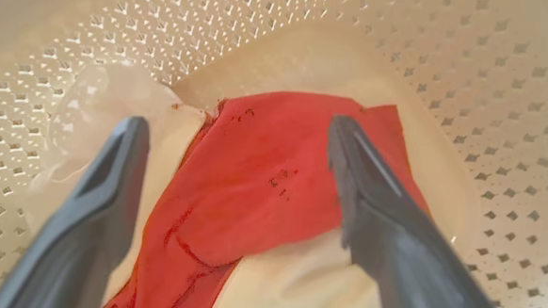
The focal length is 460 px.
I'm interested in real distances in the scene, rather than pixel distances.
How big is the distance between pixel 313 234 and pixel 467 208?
0.096m

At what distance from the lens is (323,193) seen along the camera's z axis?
0.809 feet

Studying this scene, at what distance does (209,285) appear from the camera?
0.261 metres

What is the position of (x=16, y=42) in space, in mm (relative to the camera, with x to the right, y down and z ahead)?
(-100, -42, 170)

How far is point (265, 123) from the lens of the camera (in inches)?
9.71

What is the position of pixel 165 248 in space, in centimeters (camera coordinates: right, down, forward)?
(-5.9, 5.0, 25.9)

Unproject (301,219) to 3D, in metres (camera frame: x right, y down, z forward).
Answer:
(0.014, 0.033, 0.248)

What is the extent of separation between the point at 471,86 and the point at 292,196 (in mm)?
105

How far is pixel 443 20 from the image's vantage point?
0.693ft

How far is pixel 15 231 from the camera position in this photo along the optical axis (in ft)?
0.853

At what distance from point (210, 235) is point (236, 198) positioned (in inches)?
0.94

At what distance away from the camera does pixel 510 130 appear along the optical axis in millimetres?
220

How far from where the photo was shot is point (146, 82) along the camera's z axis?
0.248 metres

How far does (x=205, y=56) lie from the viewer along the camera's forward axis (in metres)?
0.263

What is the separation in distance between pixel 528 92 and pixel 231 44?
0.503 ft

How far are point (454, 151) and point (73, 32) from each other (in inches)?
8.28

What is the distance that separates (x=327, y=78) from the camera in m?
0.295
